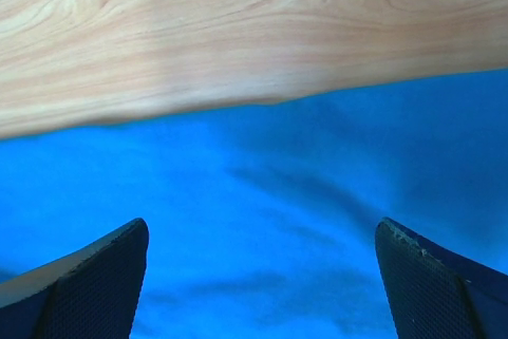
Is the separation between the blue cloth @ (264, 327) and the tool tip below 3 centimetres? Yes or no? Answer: no
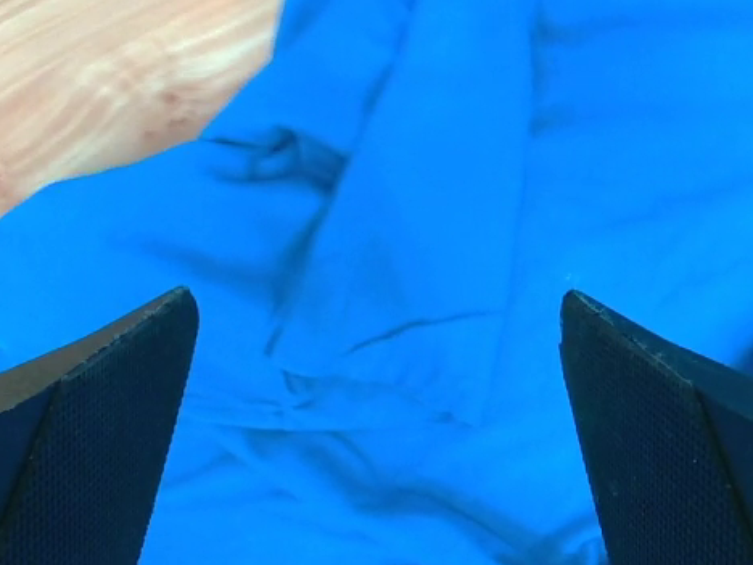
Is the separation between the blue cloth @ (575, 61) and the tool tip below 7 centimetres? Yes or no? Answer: no
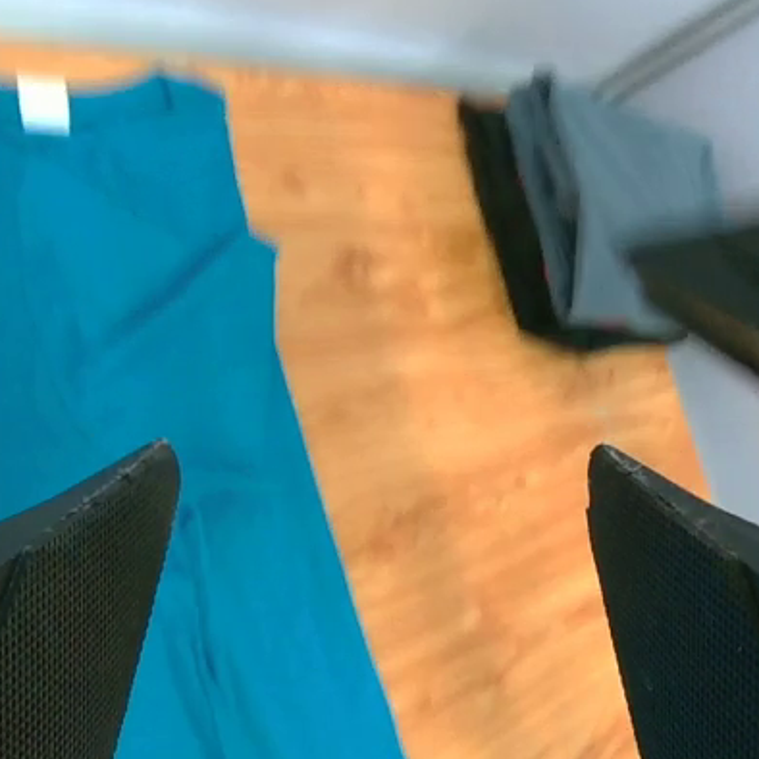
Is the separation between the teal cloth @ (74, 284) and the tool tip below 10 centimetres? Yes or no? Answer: no
